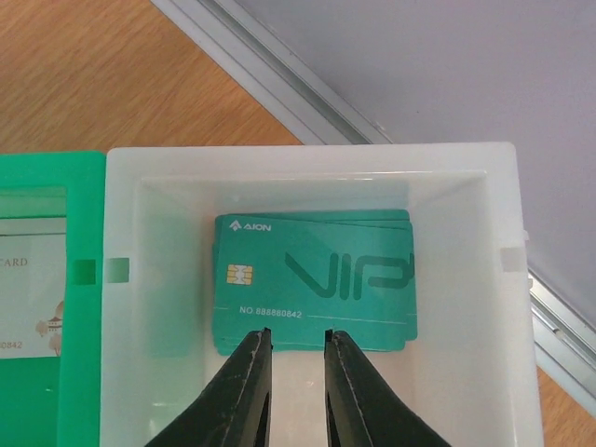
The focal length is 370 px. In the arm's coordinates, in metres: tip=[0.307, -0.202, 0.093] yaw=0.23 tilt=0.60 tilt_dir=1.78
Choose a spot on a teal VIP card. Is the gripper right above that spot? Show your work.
Teal VIP card: pixel (301, 278)
Going straight down, the gripper lands at: (296, 320)
Offset right in the image ≈ 0.002 m
Offset up in the image ≈ 0.018 m
Image right, in the arm's axes = (cos(yaw), sin(yaw)) = (cos(0.23), sin(0.23)) = (0.974, 0.228)
Image up, in the arm's axes = (-sin(yaw), cos(yaw)) = (-0.228, 0.974)
Move = offset right × image right + offset up × image up = 0.002 × (0.974, 0.228) + 0.018 × (-0.228, 0.974) = (-0.002, 0.018) m
Target = tip + move = (0.307, -0.202) + (-0.002, 0.018) = (0.305, -0.184) m
Length of the move = √((-0.002)² + 0.018²) = 0.018 m
Lined up (within 0.02 m)? 0.018 < 0.02, so yes
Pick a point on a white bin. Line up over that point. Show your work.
White bin: pixel (467, 376)
Going straight down, the gripper lands at: (296, 320)
Offset right in the image ≈ 0.056 m
Offset up in the image ≈ -0.014 m
Image right, in the arm's axes = (cos(yaw), sin(yaw)) = (cos(0.23), sin(0.23)) = (0.974, 0.228)
Image up, in the arm's axes = (-sin(yaw), cos(yaw)) = (-0.228, 0.974)
Move = offset right × image right + offset up × image up = 0.056 × (0.974, 0.228) + (-0.014) × (-0.228, 0.974) = (0.058, -0.001) m
Target = tip + move = (0.307, -0.202) + (0.058, -0.001) = (0.365, -0.203) m
Length of the move = √(0.058² + (-0.001)²) = 0.058 m
Already lined up (within 0.02 m)? 0.058 ≥ 0.02, so no
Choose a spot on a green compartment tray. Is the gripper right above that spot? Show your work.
Green compartment tray: pixel (42, 185)
Going straight down, the gripper lands at: (296, 320)
Offset right in the image ≈ -0.074 m
Offset up in the image ≈ 0.045 m
Image right, in the arm's axes = (cos(yaw), sin(yaw)) = (cos(0.23), sin(0.23)) = (0.974, 0.228)
Image up, in the arm's axes = (-sin(yaw), cos(yaw)) = (-0.228, 0.974)
Move = offset right × image right + offset up × image up = -0.074 × (0.974, 0.228) + 0.045 × (-0.228, 0.974) = (-0.082, 0.027) m
Target = tip + move = (0.307, -0.202) + (-0.082, 0.027) = (0.225, -0.175) m
Length of the move = √((-0.082)² + 0.027²) = 0.086 m
Lined up (within 0.02 m)? 0.086 ≥ 0.02, so no
